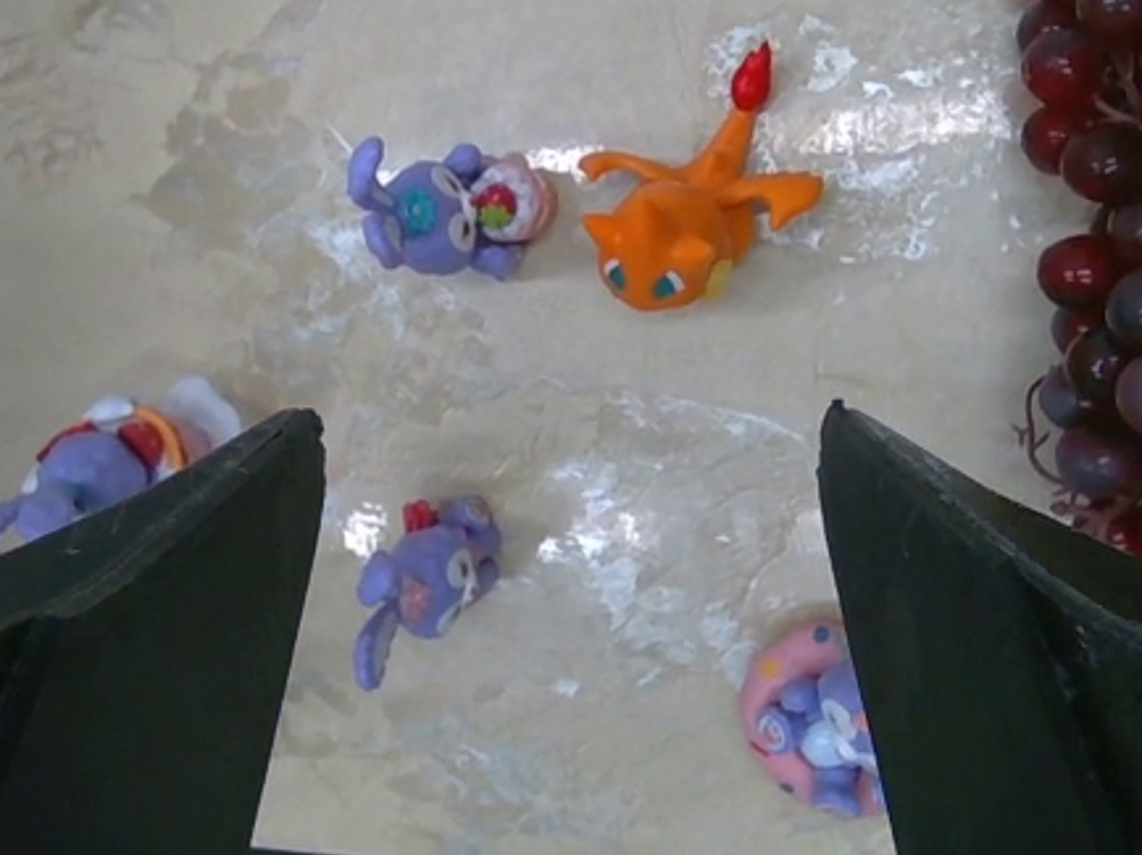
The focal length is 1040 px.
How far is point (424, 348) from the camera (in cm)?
38.2
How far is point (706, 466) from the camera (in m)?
0.35
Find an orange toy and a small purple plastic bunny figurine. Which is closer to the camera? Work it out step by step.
Orange toy: pixel (674, 238), depth ≈ 28.7 cm
Small purple plastic bunny figurine: pixel (440, 566), depth ≈ 33.2 cm
Depths: 28.7 < 33.2
Answer: orange toy
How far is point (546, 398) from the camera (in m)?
0.37
